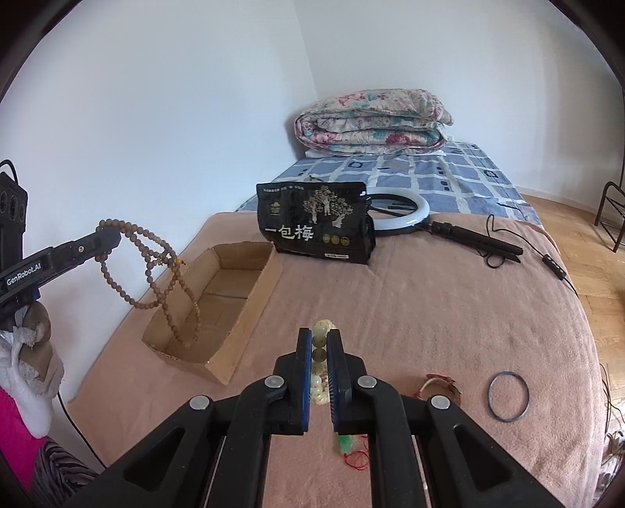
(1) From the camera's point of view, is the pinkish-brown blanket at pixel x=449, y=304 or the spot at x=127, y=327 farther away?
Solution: the spot at x=127, y=327
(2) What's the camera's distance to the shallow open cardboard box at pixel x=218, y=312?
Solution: around 406 millimetres
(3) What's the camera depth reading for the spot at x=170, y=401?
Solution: around 284 millimetres
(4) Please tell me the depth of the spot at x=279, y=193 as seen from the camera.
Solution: around 451 millimetres
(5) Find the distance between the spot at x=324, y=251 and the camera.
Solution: around 455 millimetres
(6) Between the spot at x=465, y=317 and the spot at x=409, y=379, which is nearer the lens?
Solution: the spot at x=409, y=379
